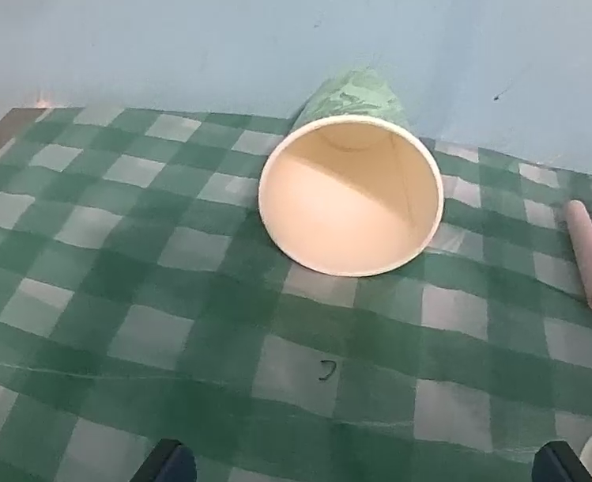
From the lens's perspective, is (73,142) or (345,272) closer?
(345,272)

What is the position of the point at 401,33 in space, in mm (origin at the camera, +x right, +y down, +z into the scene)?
(69, -148, 316)

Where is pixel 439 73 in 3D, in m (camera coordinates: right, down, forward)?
(0.101, -0.125, 0.330)

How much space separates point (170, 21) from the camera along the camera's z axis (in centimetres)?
33.1

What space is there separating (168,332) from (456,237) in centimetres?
17.1

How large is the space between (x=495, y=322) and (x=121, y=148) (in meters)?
0.265

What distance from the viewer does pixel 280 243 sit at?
0.785 feet

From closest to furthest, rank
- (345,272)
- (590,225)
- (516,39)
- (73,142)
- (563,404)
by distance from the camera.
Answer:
(563,404) → (345,272) → (590,225) → (516,39) → (73,142)

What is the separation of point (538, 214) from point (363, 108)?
16.6 cm

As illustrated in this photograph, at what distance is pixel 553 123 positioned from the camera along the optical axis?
0.337 meters

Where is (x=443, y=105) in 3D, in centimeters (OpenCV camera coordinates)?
(10.8, -10.5, 34.7)

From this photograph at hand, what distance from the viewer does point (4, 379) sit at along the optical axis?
0.186 metres

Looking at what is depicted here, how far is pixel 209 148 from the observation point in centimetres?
32.8

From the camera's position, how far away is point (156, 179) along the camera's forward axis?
0.298m

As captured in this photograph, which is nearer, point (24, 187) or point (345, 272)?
point (345, 272)

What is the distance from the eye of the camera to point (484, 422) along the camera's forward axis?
186 millimetres

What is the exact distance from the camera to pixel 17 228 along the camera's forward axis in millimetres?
259

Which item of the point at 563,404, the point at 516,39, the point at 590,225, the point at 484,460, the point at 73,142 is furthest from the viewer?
the point at 73,142

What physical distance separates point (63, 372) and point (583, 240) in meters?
0.299

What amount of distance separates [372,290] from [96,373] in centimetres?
13.8

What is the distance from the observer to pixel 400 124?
8.34 inches

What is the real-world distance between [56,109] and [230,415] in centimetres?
31.7
